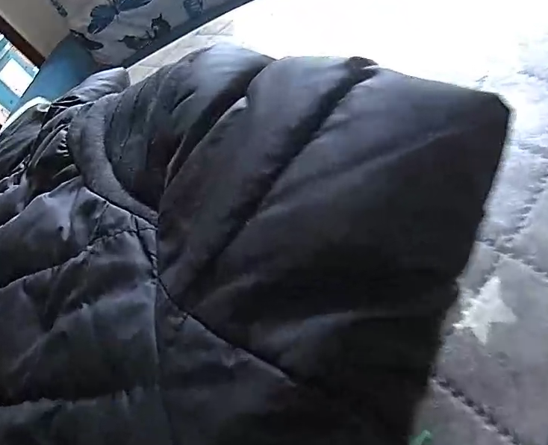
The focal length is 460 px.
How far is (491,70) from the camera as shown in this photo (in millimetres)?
187

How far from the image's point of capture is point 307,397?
79 millimetres

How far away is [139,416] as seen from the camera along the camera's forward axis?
0.317ft

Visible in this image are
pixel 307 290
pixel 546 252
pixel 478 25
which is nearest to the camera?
pixel 307 290

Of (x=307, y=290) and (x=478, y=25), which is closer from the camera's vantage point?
(x=307, y=290)

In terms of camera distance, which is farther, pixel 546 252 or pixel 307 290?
pixel 546 252

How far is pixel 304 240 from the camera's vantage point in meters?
0.083

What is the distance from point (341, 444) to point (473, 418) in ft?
0.155

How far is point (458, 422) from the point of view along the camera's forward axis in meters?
0.104

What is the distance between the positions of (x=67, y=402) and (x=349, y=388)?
7.4cm

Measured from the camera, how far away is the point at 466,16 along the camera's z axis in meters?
0.224

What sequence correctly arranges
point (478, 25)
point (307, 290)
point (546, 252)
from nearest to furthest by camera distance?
point (307, 290)
point (546, 252)
point (478, 25)

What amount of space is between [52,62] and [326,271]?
1.509 m

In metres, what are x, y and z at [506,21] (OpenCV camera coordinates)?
(0.122, -0.115, 0.207)

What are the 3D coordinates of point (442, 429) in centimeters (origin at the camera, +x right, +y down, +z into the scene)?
(4.5, 5.2, 10.5)

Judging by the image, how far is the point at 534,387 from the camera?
10.0 centimetres

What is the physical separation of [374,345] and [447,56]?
0.181 m

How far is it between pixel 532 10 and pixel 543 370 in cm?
20.1

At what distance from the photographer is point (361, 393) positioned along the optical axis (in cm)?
7.9

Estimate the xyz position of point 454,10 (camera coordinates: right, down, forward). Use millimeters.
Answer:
(102, -128, 233)

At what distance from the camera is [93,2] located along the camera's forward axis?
127.1 centimetres

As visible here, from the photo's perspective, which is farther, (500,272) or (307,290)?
(500,272)
